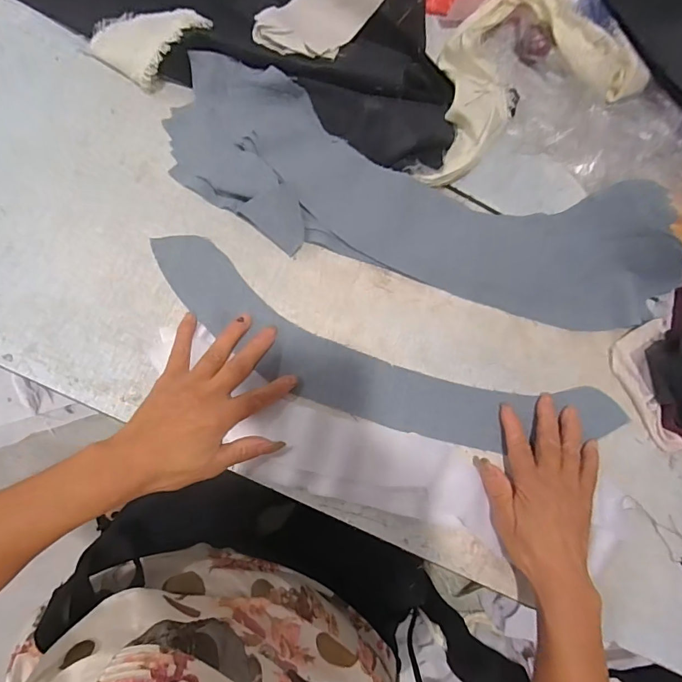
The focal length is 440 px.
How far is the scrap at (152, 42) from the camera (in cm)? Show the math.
Opposite edges: (193, 10), (126, 77)
Actual size: about 8.4 cm
Apparent size = sqrt((193 - 126)^2 + (77 - 10)^2) = 95 px
Depth = focal length * actual size / apparent size = 440 * 8.4 / 95 = 38.9 cm
